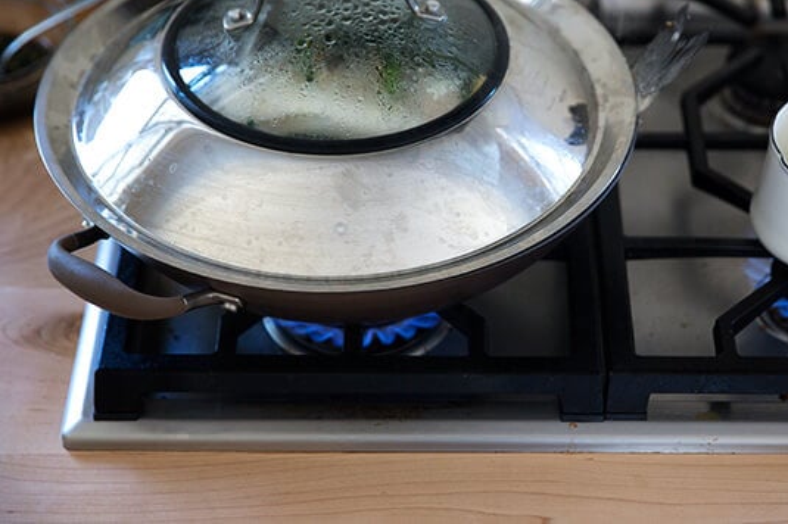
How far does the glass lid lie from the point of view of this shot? ~101.3 cm
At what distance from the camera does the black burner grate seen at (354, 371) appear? ~104.5 cm
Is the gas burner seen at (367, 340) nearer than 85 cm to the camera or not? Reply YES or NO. NO
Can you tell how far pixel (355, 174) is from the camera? ~99.3 cm
